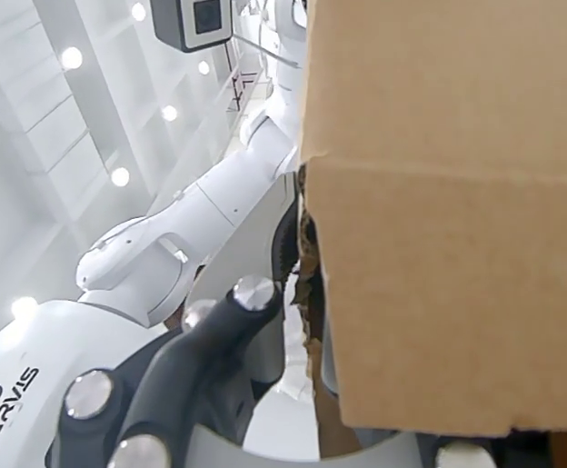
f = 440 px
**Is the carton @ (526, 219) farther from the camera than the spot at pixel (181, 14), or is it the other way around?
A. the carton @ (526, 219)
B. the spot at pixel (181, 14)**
B. the spot at pixel (181, 14)

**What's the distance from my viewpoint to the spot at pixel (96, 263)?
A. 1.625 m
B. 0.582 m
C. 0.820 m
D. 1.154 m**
B. 0.582 m

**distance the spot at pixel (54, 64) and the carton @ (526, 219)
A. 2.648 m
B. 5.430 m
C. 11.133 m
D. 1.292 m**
B. 5.430 m

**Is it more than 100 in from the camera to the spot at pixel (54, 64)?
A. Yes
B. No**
A. Yes

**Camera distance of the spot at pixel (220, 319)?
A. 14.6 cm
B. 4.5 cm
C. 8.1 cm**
C. 8.1 cm

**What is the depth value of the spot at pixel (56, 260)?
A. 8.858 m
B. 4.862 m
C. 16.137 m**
B. 4.862 m

